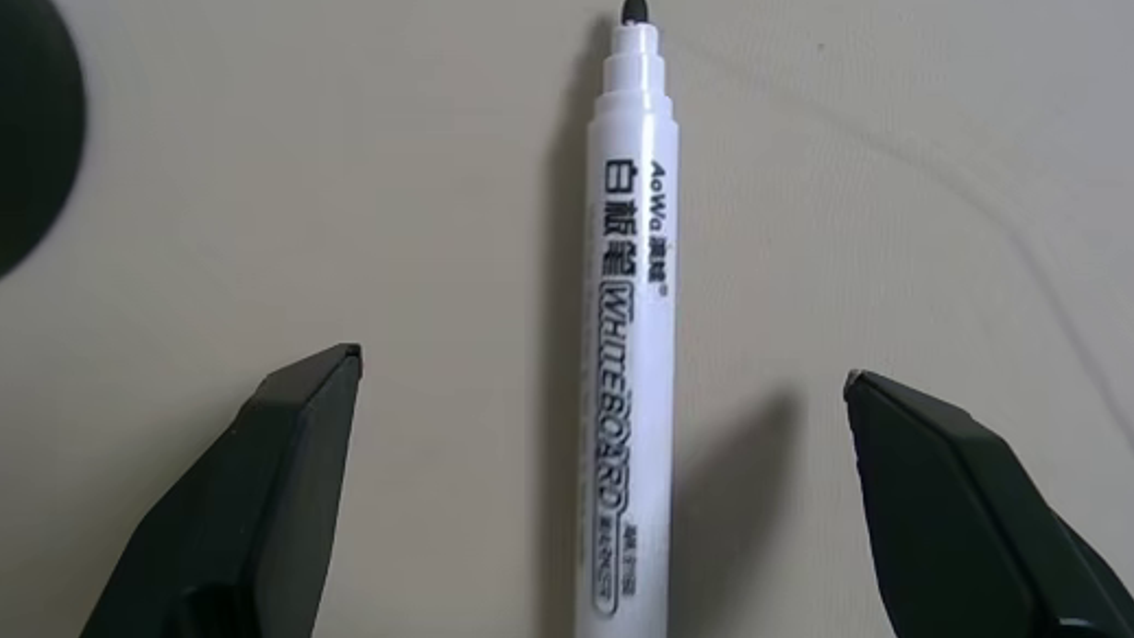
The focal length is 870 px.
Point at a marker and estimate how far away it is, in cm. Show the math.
Position in the image: (621, 427)
Edge pixels: (585, 364), (674, 366)
Size in pixels = sqrt((674 - 585)^2 + (366 - 364)^2) = 89 px
Real size: about 1.3 cm
Depth = focal length * real size / size in pixels = 870 * 1.3 / 89 = 12.7 cm
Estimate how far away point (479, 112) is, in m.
0.14
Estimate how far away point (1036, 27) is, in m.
0.14
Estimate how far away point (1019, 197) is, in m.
0.14
